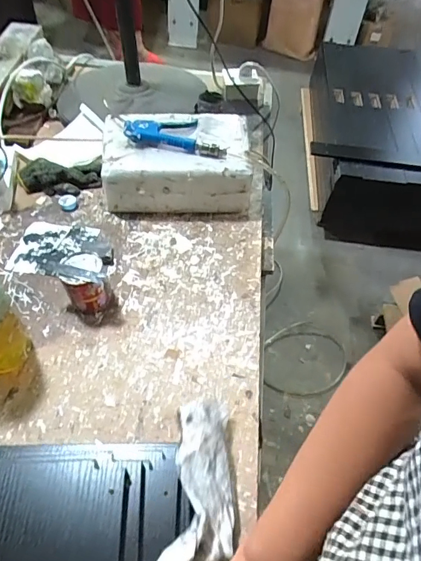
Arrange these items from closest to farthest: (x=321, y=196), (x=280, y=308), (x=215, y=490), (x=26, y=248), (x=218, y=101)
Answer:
(x=215, y=490) < (x=26, y=248) < (x=218, y=101) < (x=280, y=308) < (x=321, y=196)

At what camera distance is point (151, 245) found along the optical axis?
766 mm

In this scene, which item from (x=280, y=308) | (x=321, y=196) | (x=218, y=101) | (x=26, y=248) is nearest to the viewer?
(x=26, y=248)

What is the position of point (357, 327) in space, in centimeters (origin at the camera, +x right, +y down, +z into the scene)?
(64.2, 20.7, 184.6)

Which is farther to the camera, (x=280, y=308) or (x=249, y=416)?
(x=280, y=308)

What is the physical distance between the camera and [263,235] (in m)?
0.792

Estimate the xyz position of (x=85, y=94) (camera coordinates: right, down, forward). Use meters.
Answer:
(-0.308, -0.458, 1.037)

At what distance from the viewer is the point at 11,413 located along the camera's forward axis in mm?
559

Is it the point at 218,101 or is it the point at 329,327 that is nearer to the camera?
the point at 218,101

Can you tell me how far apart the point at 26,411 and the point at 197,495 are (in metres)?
0.261

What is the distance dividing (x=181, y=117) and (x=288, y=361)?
104.8 cm

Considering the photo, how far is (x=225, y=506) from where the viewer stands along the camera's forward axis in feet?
1.505

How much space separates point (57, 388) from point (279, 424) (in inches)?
40.23

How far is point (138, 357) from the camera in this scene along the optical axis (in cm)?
61.3

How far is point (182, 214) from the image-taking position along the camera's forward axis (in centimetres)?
81.9

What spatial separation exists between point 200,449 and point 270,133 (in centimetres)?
85.8

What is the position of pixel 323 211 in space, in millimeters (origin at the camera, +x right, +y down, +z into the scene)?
(552, -338, 2063)

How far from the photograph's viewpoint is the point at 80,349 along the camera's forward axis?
0.623m

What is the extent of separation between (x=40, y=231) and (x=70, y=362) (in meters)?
0.305

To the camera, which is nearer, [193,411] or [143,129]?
[193,411]

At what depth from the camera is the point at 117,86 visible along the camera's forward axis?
1.110 metres

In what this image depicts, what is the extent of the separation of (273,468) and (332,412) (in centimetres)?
103.7

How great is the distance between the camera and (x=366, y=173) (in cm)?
185.6
